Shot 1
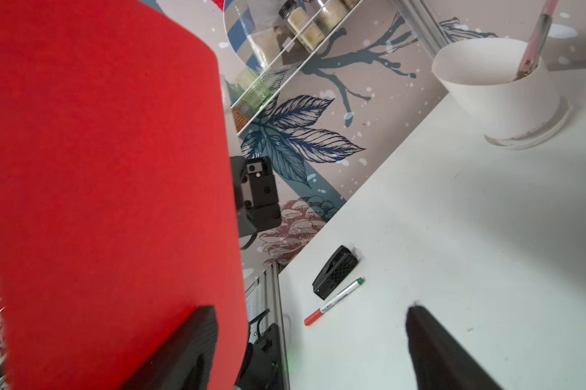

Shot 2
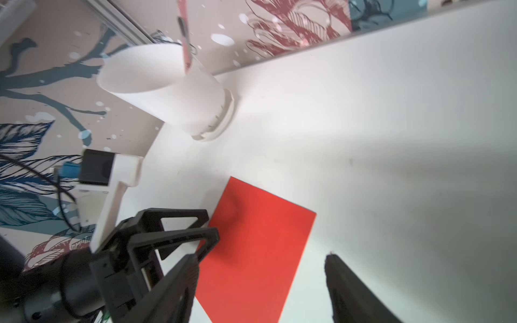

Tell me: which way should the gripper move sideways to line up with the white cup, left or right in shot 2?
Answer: Left
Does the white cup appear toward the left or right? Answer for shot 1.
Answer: Right
